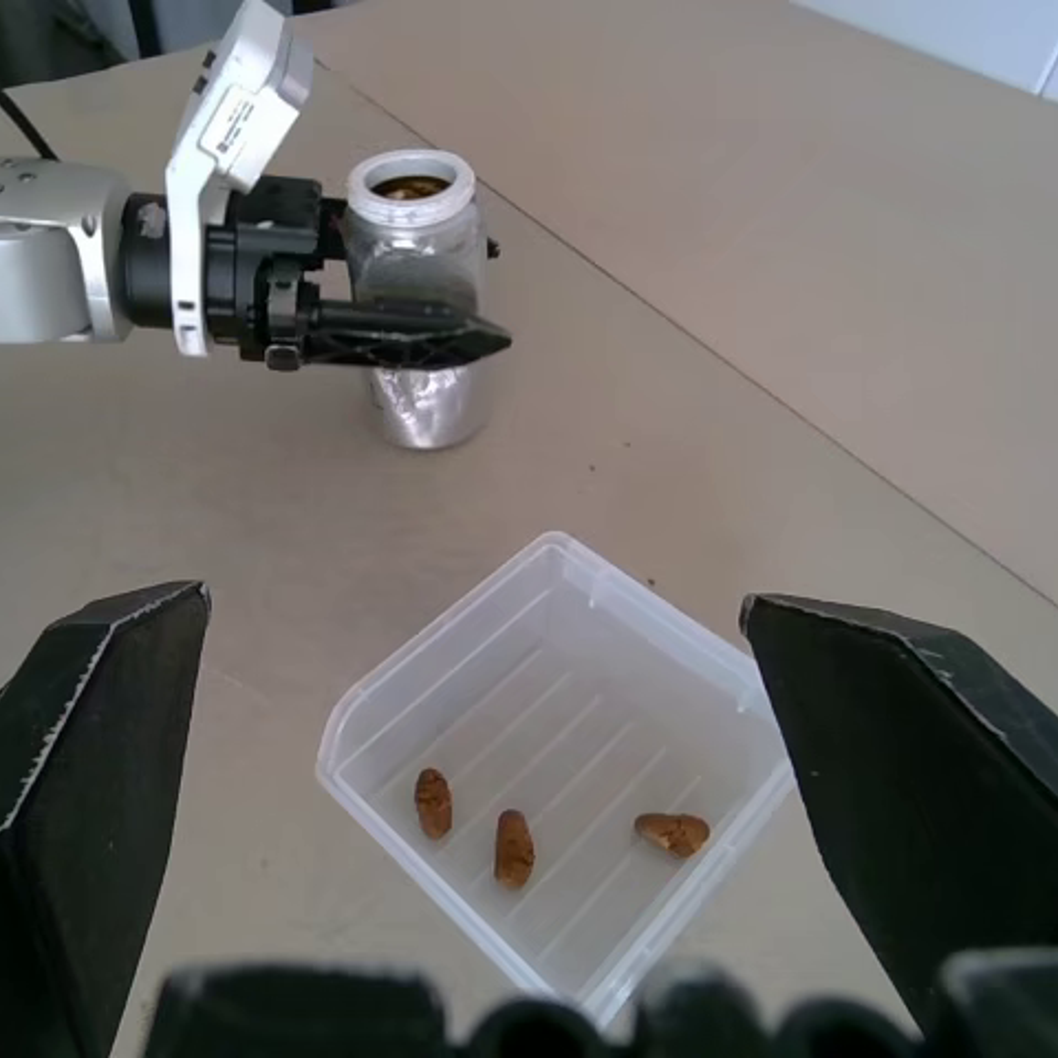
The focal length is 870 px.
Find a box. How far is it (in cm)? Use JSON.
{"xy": [567, 699], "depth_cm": 28.7}
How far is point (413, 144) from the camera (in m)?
0.538
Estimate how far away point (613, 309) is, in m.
0.424
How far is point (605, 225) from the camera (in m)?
0.474
